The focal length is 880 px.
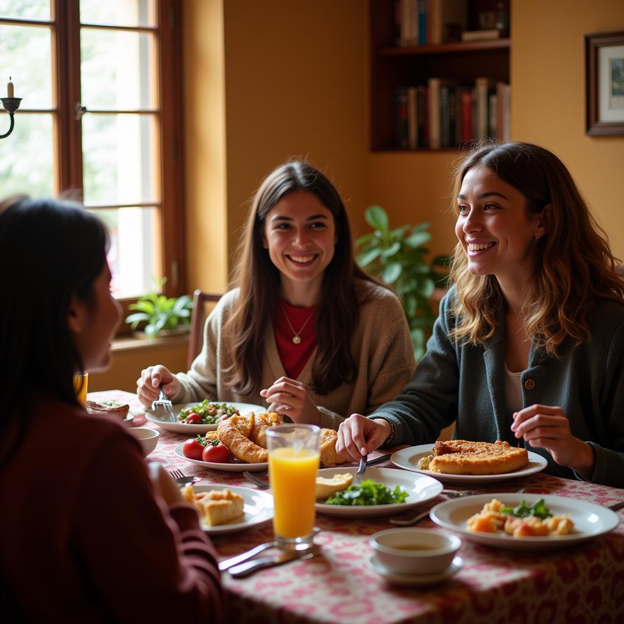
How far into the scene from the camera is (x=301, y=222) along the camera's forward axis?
250cm

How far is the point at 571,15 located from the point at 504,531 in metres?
2.84

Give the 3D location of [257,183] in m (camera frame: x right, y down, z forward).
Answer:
(-0.25, -0.59, 4.07)

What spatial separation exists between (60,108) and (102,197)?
0.43 metres

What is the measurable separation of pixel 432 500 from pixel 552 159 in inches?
37.0

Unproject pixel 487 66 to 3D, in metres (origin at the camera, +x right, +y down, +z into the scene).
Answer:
(0.87, -1.22, 4.38)

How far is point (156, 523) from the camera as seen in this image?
1.07m

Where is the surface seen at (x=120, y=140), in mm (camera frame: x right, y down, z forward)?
(-858, -768, 3953)

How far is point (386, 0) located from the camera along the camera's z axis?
4.48 meters

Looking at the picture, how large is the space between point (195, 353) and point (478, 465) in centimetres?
157

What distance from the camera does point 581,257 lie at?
2059 mm

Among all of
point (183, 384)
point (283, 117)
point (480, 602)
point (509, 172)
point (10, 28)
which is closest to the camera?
point (480, 602)

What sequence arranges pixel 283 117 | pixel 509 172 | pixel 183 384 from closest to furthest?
1. pixel 509 172
2. pixel 183 384
3. pixel 283 117

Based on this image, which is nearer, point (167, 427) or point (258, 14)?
point (167, 427)

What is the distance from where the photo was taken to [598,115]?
361 cm

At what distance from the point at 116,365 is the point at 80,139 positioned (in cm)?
98

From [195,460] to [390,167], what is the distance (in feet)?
9.85

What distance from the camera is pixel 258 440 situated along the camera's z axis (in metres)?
1.87

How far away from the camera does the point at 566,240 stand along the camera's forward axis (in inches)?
81.5

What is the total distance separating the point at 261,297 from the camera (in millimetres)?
2578

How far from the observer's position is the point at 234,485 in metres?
1.68

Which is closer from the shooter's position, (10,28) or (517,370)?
(517,370)

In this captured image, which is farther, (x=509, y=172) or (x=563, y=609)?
(x=509, y=172)
